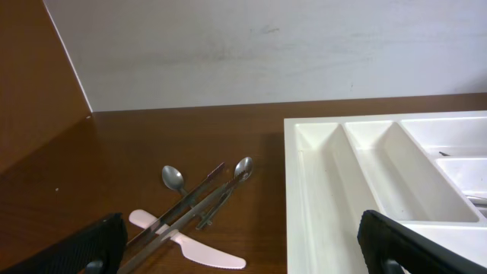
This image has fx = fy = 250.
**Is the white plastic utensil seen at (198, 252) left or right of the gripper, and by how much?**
Left by 5.0 cm

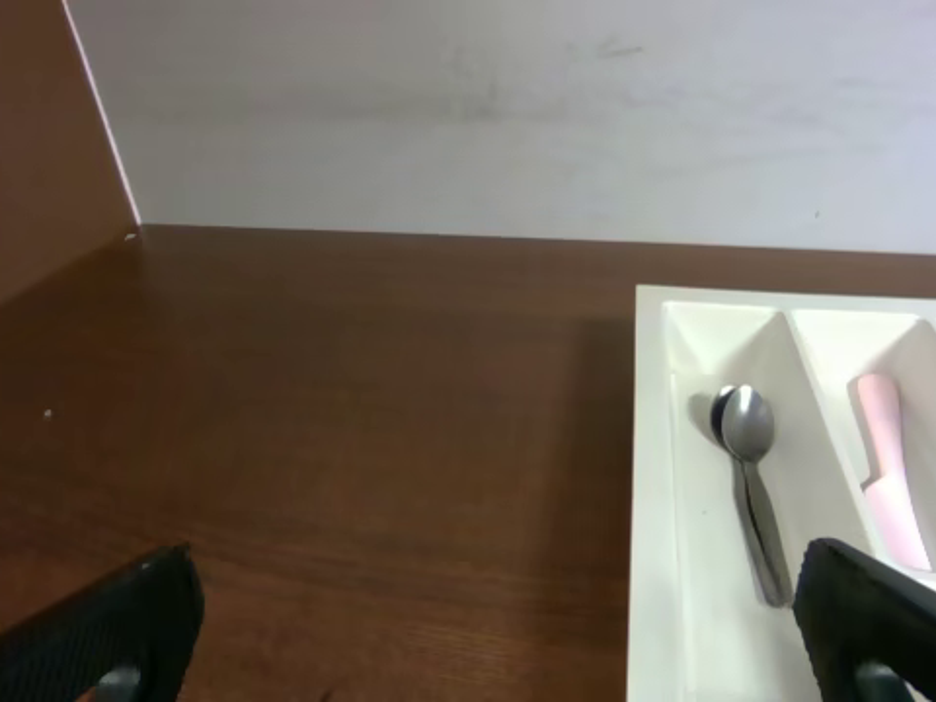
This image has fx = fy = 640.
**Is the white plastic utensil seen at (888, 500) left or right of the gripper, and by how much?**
Right by 19.3 cm

